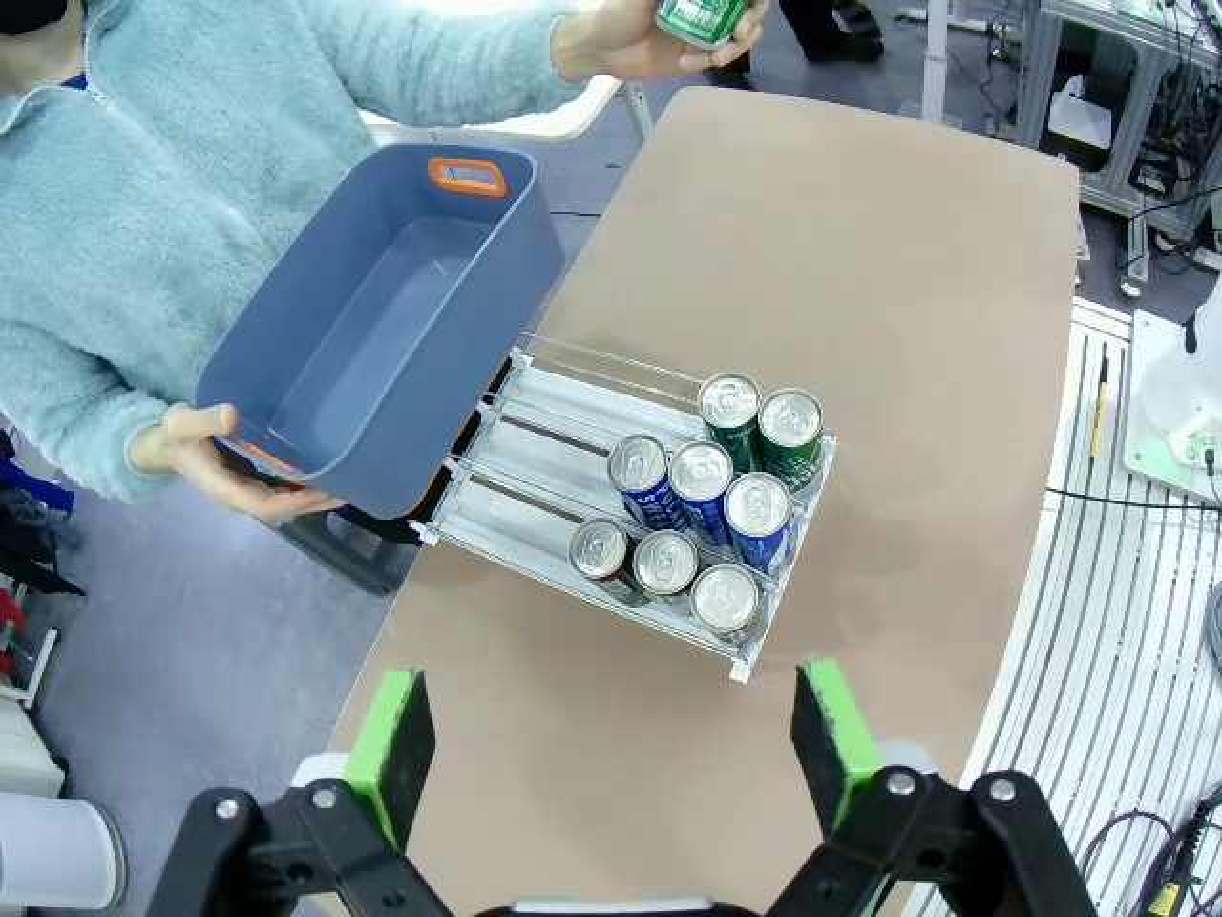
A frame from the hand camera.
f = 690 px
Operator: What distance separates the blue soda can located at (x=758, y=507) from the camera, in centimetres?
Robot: It's 51.2 centimetres away.
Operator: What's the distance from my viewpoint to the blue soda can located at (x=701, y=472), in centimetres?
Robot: I'd say 53.5 centimetres.
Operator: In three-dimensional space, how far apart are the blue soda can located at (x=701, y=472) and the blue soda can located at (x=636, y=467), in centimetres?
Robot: Close to 5.4 centimetres.
